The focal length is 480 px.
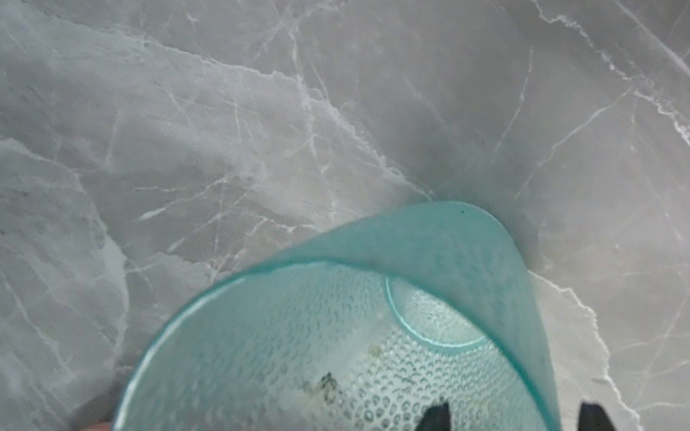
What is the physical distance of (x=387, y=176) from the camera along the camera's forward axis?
198mm

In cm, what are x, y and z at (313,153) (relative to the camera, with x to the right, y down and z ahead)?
(-1.1, -2.4, 20.8)

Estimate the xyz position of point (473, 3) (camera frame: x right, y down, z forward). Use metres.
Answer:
(0.047, -0.075, 0.174)

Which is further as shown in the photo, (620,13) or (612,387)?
(612,387)

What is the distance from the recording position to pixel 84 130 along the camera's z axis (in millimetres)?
242

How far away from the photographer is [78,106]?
241mm

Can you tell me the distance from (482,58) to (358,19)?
5.1cm

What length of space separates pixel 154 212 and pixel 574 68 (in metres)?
0.18

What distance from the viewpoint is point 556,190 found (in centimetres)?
17.4

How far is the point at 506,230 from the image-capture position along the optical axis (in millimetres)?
182

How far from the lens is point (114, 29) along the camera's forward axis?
0.23m

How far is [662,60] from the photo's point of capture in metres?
0.15

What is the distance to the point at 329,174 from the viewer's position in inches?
8.15

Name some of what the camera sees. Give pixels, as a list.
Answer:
- teal tumbler (312, 410)

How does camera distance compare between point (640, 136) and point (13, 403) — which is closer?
point (640, 136)

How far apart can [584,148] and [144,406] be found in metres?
0.15

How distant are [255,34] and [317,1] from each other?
0.03m

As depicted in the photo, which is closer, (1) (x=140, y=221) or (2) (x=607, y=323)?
(2) (x=607, y=323)
